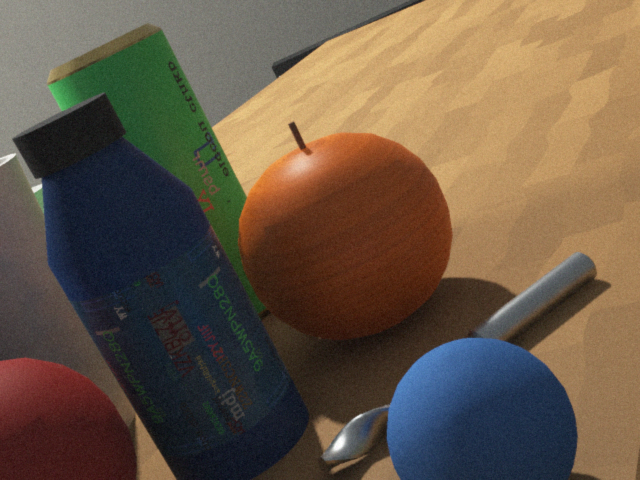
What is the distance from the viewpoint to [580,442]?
0.719 feet

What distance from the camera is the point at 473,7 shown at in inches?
37.89

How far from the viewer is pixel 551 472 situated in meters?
0.186

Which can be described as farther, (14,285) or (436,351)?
(14,285)

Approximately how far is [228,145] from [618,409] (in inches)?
26.09

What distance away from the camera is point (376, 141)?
0.309 m

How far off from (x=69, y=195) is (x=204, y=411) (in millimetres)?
75

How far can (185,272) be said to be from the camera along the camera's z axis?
25.7cm

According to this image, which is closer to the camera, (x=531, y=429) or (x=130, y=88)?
(x=531, y=429)

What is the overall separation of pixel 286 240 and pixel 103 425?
84 mm

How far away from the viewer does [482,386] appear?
186 millimetres

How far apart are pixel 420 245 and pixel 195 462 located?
3.97 inches

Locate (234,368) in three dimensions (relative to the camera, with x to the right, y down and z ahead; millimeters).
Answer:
(-26, 39, 266)

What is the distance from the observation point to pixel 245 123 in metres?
0.931

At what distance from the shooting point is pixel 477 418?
0.183m

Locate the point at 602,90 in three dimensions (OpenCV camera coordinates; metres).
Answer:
(0.152, -0.081, 0.477)

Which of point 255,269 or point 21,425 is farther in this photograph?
point 255,269
